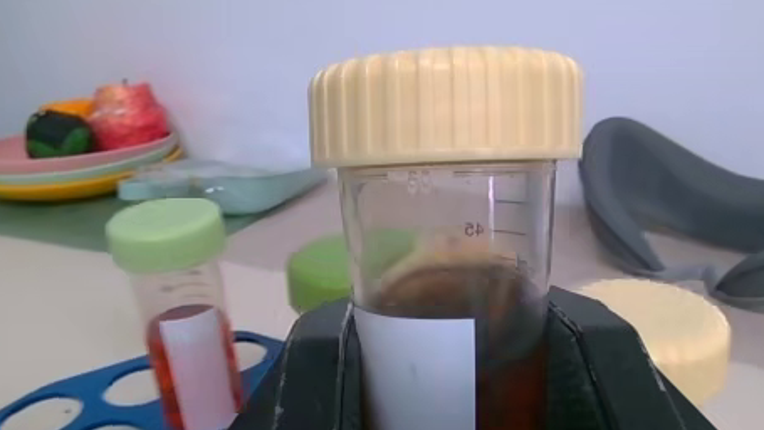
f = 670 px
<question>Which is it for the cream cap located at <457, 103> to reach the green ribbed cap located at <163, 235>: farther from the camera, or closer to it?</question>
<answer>farther</answer>
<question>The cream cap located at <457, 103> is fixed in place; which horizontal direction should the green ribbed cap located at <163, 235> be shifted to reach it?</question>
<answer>right</answer>
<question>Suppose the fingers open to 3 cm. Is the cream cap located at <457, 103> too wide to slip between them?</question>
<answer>no</answer>
